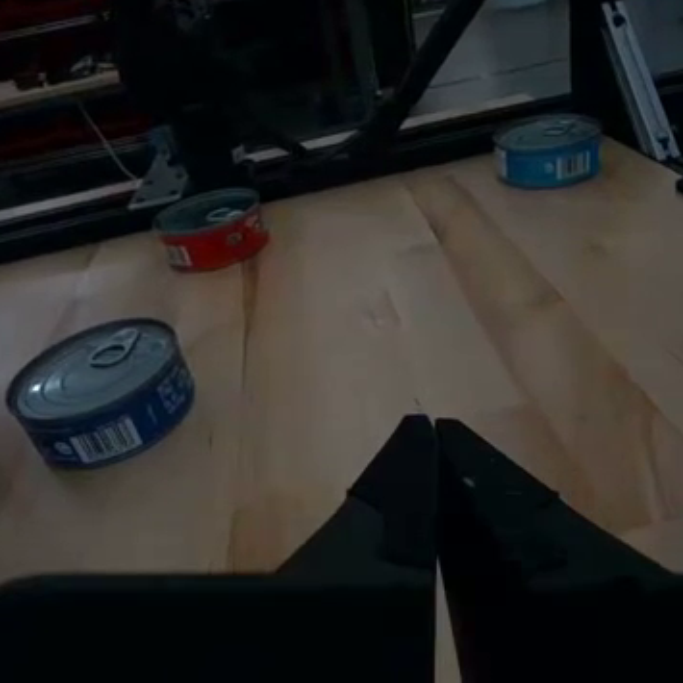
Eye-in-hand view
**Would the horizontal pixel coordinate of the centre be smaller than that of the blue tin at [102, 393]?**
No

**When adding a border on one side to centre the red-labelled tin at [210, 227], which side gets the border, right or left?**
Left

